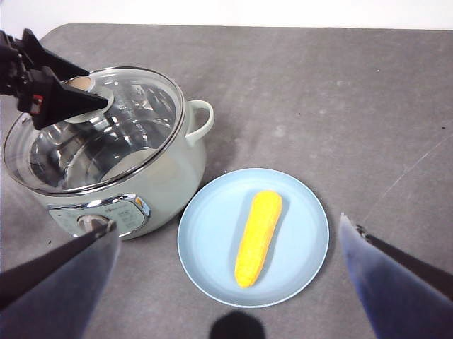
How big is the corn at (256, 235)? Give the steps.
True size ≈ 13.1 cm
Opposite edges: (240, 286), (271, 191)
Size in pixels = √((271 - 240)² + (286 - 191)²) = 100 px
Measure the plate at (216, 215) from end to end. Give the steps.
True size ≈ 19.7 cm
Opposite edges: (178, 238), (328, 238)
Size in pixels = 328 - 178 = 150 px
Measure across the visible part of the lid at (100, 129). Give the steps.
True size ≈ 23.3 cm
Opposite edges: (16, 180), (175, 84)
Size in pixels = √((175 - 16)² + (180 - 84)²) = 186 px
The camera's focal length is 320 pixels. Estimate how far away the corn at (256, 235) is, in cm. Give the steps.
Distance = focal length × true size / size in pixels = 320 × 13.1 / 100 = 41.9 cm
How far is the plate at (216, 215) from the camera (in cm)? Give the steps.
Distance = focal length × true size / size in pixels = 320 × 19.7 / 150 = 42.0 cm
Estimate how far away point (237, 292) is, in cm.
39.2
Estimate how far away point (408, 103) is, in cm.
54.3
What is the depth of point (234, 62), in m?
0.70
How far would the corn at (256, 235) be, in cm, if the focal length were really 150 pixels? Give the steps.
Distance = focal length × true size / size in pixels = 150 × 13.1 / 100 = 19.6 cm
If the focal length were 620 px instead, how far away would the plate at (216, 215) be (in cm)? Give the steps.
Distance = focal length × true size / size in pixels = 620 × 19.7 / 150 = 81.4 cm
